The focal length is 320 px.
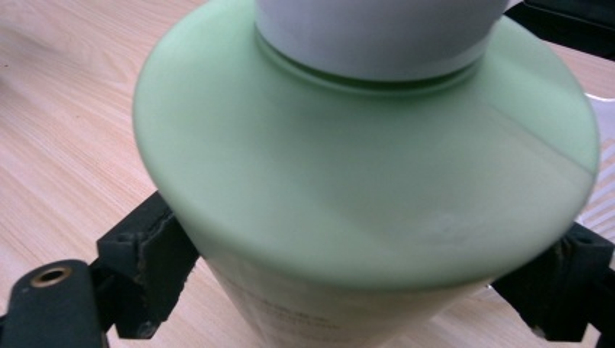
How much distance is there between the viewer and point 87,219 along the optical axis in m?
0.236

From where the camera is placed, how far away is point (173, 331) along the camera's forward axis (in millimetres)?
195

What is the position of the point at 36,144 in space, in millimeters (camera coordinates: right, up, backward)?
(-239, 26, -277)

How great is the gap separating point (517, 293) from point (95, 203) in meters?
0.273

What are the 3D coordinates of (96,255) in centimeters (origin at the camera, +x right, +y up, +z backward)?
(-14.7, -5.8, -21.9)

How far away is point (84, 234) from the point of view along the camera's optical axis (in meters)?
0.228

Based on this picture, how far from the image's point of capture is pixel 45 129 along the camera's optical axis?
28.8 centimetres

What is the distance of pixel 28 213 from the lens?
9.33 inches

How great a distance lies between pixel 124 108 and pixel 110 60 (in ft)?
0.292

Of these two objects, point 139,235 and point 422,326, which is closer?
point 139,235

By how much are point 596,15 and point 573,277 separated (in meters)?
1.235

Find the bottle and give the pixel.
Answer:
(363, 158)

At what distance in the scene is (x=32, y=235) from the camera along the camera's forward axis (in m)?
0.227

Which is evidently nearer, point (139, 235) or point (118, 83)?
point (139, 235)

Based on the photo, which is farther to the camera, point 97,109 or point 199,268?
point 97,109

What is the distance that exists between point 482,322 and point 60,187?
0.327 metres

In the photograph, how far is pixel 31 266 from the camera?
0.701 ft

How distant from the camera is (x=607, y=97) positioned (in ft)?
1.145
